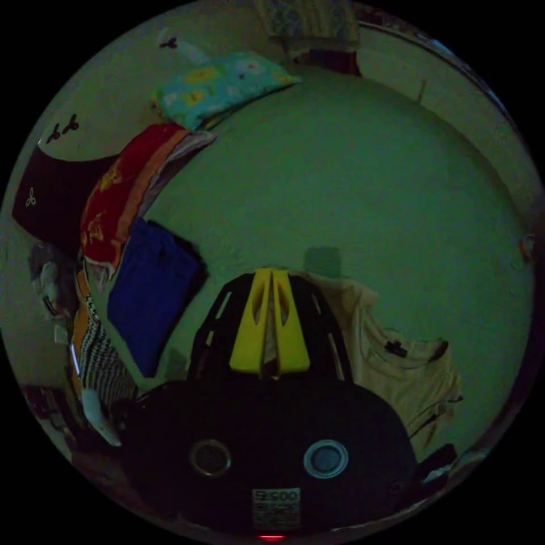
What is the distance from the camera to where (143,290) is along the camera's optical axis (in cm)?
36.2

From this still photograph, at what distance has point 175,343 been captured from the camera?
34.9 centimetres

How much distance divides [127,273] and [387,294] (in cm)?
70.5

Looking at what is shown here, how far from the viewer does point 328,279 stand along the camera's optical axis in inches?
10.82

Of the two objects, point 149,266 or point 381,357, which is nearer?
point 381,357

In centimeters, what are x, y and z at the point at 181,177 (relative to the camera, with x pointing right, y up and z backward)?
(-33.5, 37.2, -48.4)

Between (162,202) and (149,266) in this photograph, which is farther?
(162,202)

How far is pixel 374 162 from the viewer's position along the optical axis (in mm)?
329

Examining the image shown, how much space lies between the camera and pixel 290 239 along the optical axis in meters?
0.33

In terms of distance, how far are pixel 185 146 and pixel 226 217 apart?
1.421 ft

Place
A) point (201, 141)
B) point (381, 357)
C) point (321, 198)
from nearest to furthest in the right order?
point (381, 357) < point (321, 198) < point (201, 141)

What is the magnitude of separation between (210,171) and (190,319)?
461 millimetres

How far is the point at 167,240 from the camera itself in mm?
360

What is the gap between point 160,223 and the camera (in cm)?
45.6

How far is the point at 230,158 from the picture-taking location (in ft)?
1.44

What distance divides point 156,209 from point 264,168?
424 millimetres

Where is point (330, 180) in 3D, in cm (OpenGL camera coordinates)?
(15.1, 24.0, -34.3)

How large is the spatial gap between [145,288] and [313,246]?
44.8 centimetres

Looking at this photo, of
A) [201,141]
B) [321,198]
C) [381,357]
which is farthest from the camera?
[201,141]

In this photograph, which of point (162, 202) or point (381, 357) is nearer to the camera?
point (381, 357)

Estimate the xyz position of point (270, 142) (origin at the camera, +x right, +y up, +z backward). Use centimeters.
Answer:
(0.1, 43.8, -41.6)

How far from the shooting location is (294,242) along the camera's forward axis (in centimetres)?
32.9

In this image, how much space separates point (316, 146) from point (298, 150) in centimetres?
5.8
